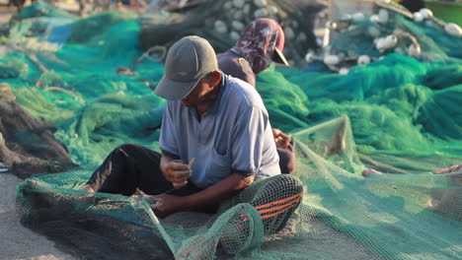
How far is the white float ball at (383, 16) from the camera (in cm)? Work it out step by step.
Opposite edges: (383, 8), (383, 23)
Actual span: about 18.9 cm
Apparent span = 23 - 8 = 15 px
Focal length: about 580 px
Depth = focal length * actual span / apparent span = 580 * 18.9 / 15 = 730.8 cm
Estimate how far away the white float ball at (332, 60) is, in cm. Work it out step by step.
Opposite edges: (323, 59), (339, 60)
Actual span: about 21.5 cm
Apparent span = sqrt((339 - 323)^2 + (60 - 59)^2) = 16 px
Depth = focal length * actual span / apparent span = 580 * 21.5 / 16 = 779.4 cm
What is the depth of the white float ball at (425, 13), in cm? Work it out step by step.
Opposite edges: (422, 8), (430, 17)
Actual span: about 16.6 cm
Apparent span = sqrt((430 - 422)^2 + (17 - 8)^2) = 12 px
Depth = focal length * actual span / apparent span = 580 * 16.6 / 12 = 802.3 cm
